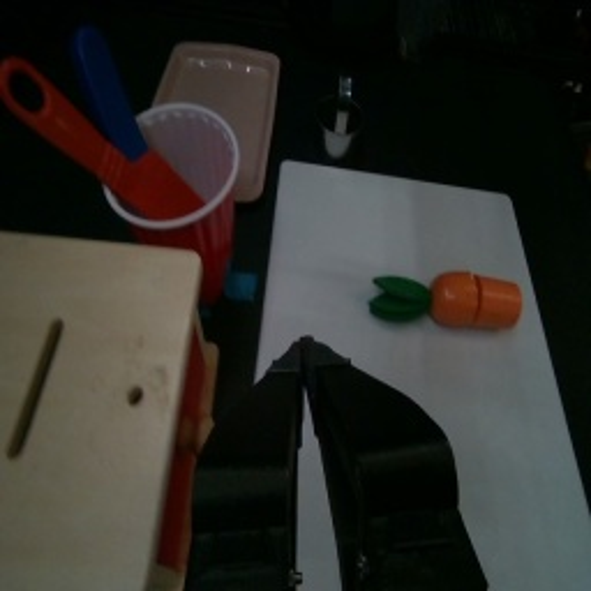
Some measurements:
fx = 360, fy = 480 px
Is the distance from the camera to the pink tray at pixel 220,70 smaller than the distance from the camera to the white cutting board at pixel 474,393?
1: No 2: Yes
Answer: 1
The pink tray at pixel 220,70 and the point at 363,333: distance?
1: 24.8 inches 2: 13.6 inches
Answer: 2
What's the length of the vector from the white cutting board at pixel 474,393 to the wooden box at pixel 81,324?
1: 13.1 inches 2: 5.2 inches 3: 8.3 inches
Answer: 1
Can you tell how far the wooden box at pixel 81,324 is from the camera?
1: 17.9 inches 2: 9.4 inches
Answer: 2
